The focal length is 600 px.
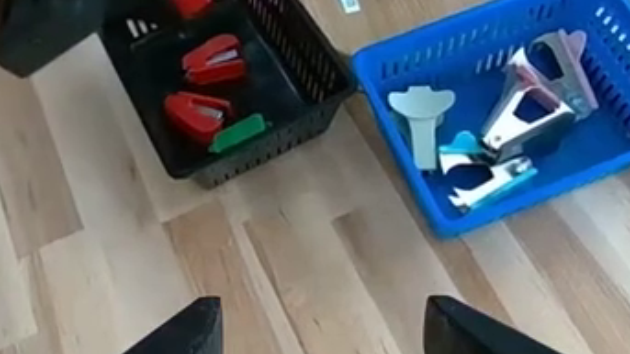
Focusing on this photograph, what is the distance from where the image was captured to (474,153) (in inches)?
13.47

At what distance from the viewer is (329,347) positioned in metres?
0.316

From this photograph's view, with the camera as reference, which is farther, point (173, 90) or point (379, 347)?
point (173, 90)

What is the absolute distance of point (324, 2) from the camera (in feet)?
1.247

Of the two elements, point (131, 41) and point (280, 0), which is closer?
point (280, 0)

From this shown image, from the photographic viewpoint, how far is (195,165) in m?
0.313

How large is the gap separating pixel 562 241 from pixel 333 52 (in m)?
0.165

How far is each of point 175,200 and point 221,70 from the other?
8.9 cm

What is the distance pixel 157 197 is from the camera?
36.1cm

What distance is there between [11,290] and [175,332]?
0.300m

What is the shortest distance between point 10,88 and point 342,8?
233 millimetres

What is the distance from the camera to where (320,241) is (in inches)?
13.53

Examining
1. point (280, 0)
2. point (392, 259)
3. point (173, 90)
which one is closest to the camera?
point (392, 259)

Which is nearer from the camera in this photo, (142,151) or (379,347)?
(379,347)

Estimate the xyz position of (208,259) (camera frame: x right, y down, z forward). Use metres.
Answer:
(-0.062, 0.048, 0.341)

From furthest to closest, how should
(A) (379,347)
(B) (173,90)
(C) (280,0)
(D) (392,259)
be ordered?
(B) (173,90), (C) (280,0), (D) (392,259), (A) (379,347)

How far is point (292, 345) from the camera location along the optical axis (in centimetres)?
31.7

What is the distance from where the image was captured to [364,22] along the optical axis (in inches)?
14.60

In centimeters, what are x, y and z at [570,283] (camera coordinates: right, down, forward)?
(13.7, 5.8, 32.7)

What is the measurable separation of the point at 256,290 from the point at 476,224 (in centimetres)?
12.5

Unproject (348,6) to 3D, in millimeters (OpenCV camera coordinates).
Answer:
(20, -105, 377)

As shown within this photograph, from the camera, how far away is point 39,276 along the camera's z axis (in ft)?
1.115

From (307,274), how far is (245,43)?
166 millimetres
